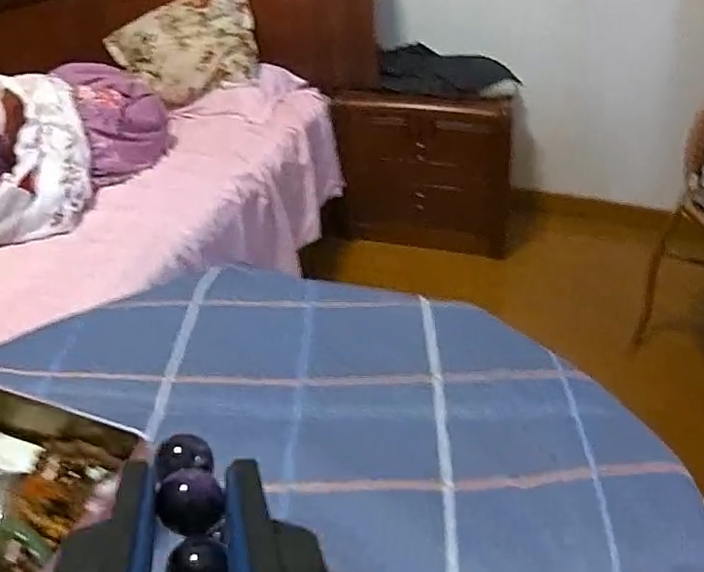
What's the camera's distance to point (89,30)?
Options: 89.5 centimetres | 371.7 centimetres | 43.9 centimetres | 182.4 centimetres

182.4 centimetres

Camera-to-point (35,339) range?
Options: 42.3 centimetres | 26.0 centimetres | 16.0 centimetres | 9.8 centimetres

42.3 centimetres

depth of point (312,352)
Options: 158.8 centimetres | 101.8 centimetres | 41.8 centimetres | 65.2 centimetres

41.8 centimetres

Depth estimate for point (171,323), please.
Options: 44.0 centimetres | 95.2 centimetres | 20.3 centimetres | 9.4 centimetres

44.0 centimetres

Can you tell me whether point (146,29) or point (123,121) is closer to the camera?
Options: point (123,121) | point (146,29)

point (123,121)

So how far away from us is point (546,0) in this picture?
Options: 172.1 centimetres | 276.8 centimetres

172.1 centimetres

Could you tell me how far apart point (35,339) and point (89,30) really are?
Options: 290.4 centimetres | 181.3 centimetres

181.3 centimetres

